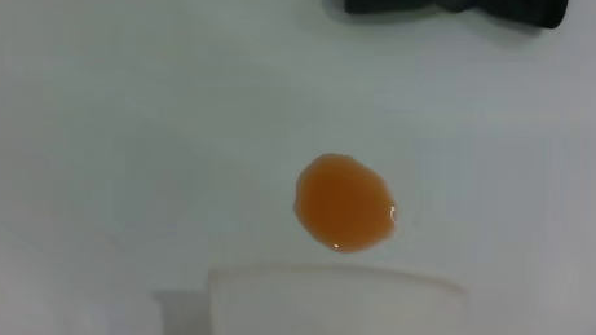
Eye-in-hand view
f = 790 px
Operator: Where in the image can you see the stain?
Robot: <345, 203>
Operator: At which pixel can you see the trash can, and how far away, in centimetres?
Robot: This photo doesn't show any trash can.
